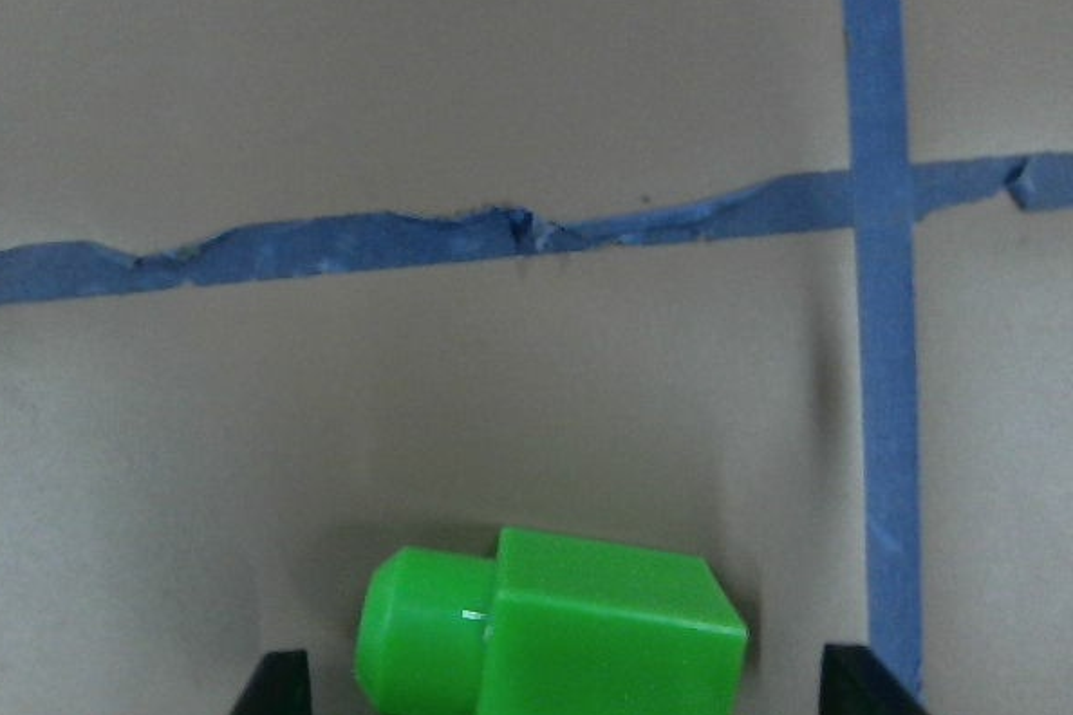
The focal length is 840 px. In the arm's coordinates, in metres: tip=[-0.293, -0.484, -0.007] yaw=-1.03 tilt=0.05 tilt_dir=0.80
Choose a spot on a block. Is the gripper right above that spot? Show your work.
Block: at (550, 672)
Where the gripper would land: (560, 667)
Offset right in the image: about -0.003 m
Offset up in the image: about 0.014 m
Image right, in the arm's axes = (cos(yaw), sin(yaw)) = (cos(-1.03), sin(-1.03)) = (0.515, -0.857)
Image up, in the arm's axes = (-sin(yaw), cos(yaw)) = (0.857, 0.515)
Move = offset right * image right + offset up * image up = -0.003 * (0.515, -0.857) + 0.014 * (0.857, 0.515) = (0.010, 0.010) m
New position = tip + move = (-0.293, -0.484) + (0.010, 0.010) = (-0.283, -0.474) m
Distance to move = sqrt(0.010^2 + 0.010^2) = 0.014 m
Lined up (within 0.02 m)? 0.014 < 0.02, so yes
